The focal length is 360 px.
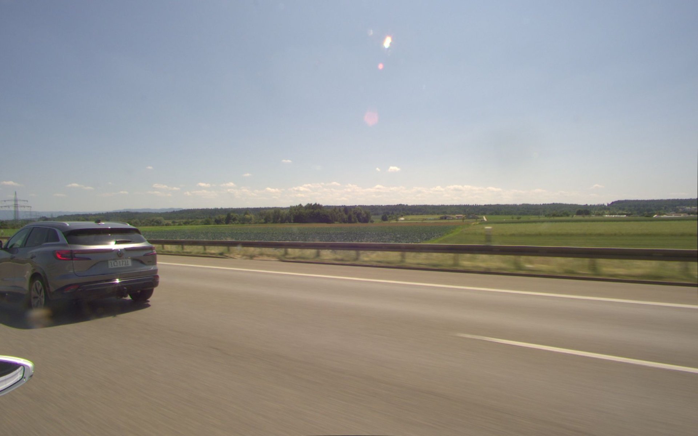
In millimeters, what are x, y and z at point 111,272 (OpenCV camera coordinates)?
(-3440, 666, 5162)

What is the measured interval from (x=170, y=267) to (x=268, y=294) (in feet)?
8.36

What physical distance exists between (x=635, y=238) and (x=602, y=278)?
47.0 m

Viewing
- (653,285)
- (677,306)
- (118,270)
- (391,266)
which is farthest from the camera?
(391,266)

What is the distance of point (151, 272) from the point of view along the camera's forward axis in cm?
561

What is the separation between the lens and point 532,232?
60.2 meters

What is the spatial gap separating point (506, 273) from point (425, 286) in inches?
132

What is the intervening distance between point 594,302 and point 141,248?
8278 mm

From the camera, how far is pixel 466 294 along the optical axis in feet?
26.3

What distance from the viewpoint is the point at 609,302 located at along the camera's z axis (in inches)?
273

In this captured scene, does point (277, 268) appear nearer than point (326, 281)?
No

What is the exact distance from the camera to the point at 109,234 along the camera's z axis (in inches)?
214

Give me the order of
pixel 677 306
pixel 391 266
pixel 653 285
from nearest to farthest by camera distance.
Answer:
pixel 677 306, pixel 653 285, pixel 391 266

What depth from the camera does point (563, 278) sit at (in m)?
10.0

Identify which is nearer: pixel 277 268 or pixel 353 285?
pixel 353 285

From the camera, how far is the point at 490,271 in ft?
36.5

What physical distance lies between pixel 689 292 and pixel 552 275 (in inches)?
112

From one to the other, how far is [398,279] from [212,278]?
5.52 metres

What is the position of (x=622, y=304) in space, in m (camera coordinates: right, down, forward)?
(5.25, 1.47, 6.87)

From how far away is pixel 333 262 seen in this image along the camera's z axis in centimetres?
1423

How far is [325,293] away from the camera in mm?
8155

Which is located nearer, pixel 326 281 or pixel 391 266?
pixel 326 281

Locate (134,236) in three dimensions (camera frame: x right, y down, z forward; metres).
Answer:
(-3.39, 0.18, 5.64)
